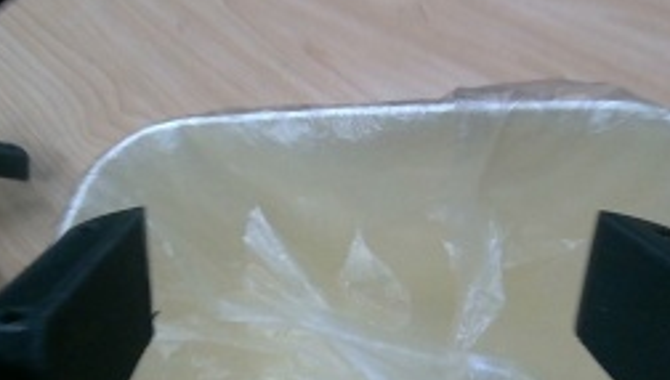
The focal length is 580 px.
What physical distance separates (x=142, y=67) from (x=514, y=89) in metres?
0.244

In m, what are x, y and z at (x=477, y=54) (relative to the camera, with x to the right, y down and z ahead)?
(0.080, -0.076, 0.333)

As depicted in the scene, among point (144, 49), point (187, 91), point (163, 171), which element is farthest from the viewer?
point (144, 49)

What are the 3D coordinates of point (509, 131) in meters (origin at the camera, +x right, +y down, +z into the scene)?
(0.042, -0.014, 0.142)

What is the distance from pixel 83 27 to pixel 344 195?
35.2cm

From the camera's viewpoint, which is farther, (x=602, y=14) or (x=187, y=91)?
(x=187, y=91)

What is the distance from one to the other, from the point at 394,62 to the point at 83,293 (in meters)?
0.294

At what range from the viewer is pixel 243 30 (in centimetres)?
39.0

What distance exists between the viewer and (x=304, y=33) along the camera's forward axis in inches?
14.79

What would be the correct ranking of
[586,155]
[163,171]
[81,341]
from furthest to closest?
1. [163,171]
2. [586,155]
3. [81,341]

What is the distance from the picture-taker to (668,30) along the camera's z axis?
31.3 centimetres

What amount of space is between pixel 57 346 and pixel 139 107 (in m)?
0.333

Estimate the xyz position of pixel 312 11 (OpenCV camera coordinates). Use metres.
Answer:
(-0.015, -0.116, 0.384)

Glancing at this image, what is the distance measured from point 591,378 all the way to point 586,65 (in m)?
0.169

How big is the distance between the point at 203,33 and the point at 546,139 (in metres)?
0.310

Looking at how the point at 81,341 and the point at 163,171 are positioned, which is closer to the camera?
the point at 81,341

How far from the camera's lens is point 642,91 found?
0.297 m

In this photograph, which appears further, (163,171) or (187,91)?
(187,91)

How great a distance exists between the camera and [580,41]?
322mm

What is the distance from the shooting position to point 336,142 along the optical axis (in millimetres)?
155

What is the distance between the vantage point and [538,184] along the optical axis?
15.2 cm

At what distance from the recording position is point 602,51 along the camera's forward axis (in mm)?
316

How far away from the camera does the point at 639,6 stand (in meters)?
0.325
